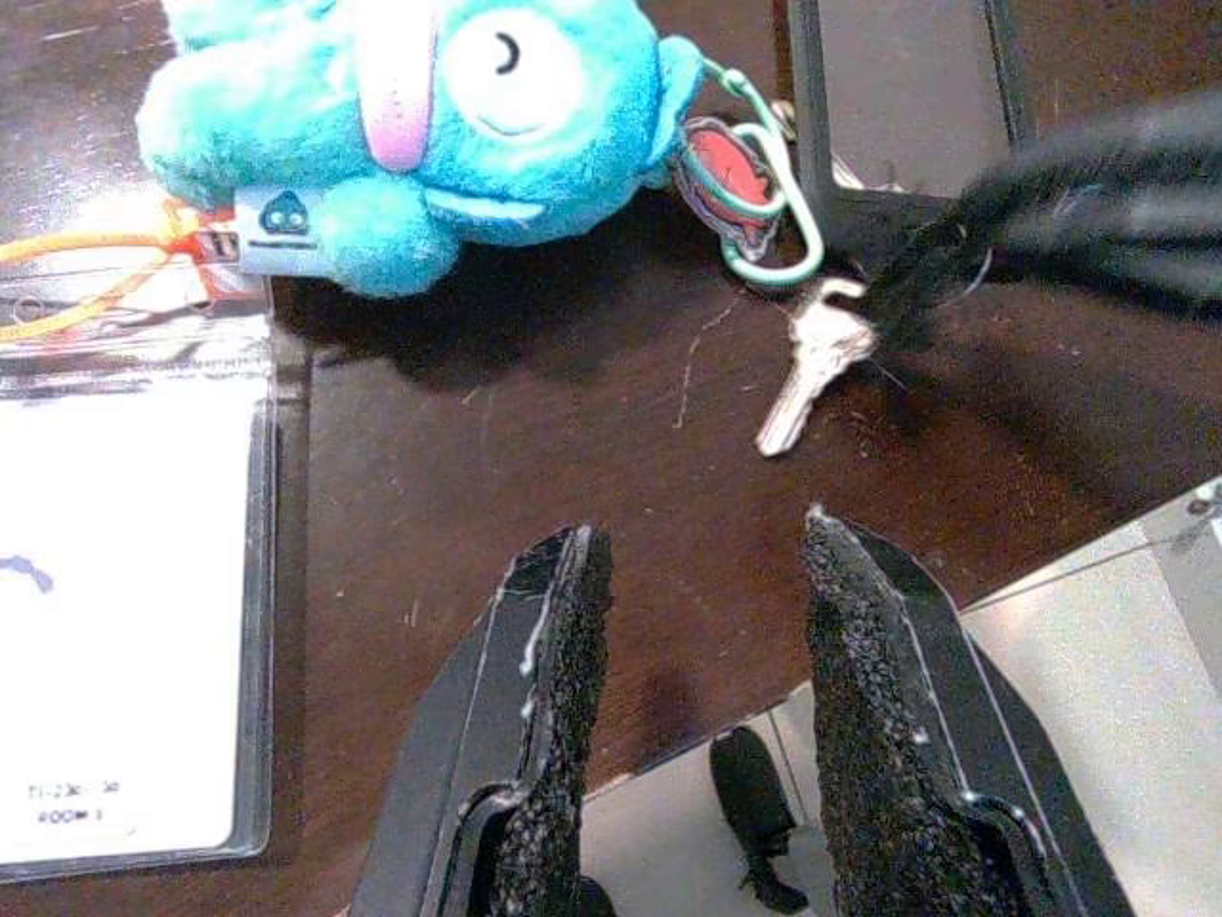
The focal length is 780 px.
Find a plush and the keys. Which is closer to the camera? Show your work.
Plush: at (411, 117), depth ≈ 13.1 cm
Keys: at (810, 362), depth ≈ 17.3 cm
Comparison: 13.1 < 17.3
Closer to the camera: plush
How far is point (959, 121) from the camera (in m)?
0.195
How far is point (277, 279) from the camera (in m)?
0.159
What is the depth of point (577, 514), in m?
0.159
